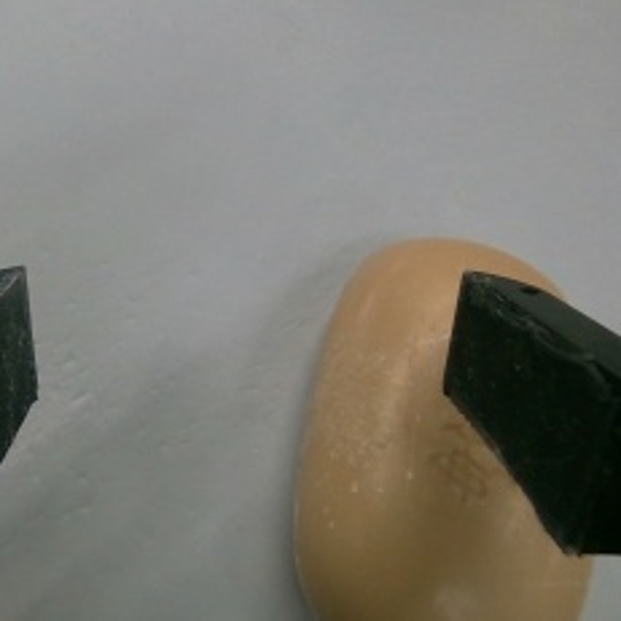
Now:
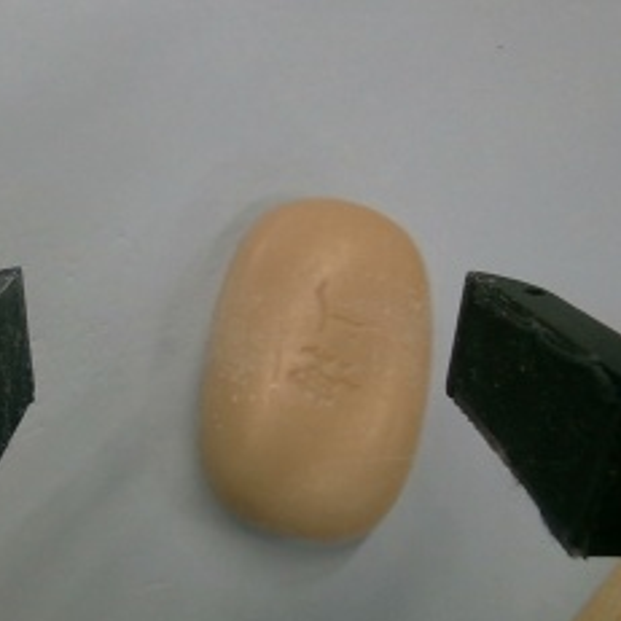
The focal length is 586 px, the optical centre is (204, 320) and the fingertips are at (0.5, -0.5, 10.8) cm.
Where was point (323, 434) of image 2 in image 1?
[468, 540]
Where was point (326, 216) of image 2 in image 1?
[442, 257]
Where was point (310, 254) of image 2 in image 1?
[425, 299]
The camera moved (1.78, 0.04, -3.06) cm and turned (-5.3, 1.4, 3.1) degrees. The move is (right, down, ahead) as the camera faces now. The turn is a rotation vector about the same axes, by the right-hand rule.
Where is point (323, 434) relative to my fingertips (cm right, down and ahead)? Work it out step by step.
Match in image 1: (468, 540)
Lens distortion: small
Without the rotation = (468, 540) rotated by (5.3, -1.4, -3.1) degrees = (453, 465)
Disparity in x = 453 - 323 = 130 px
Pixels from centre = 453 - 204 = 249 px
Depth = (focal length · move right - pixels from centre · move ahead) / disparity = (586 · 1.78 - 249 · (-3.06)) / 130 = (1043.08 - (-761.94)) / 130 = 1805.02 / 130 = 13.9 cm
Right of the camera = (x - centre x) · depth / focal length = (323 - 204) · 13.9 / 586 = 2.8 cm
Down from the camera = (y - centre y) · depth / focal length = (434 - 320) · 13.9 / 586 = 2.7 cm
Offset = (right, down, depth) - fingertips = (2.8, 2.7, 13.9) - (0.5, -0.5, 10.8) = (2.3, 3.2, 3.1) cm
Between the fingers? no
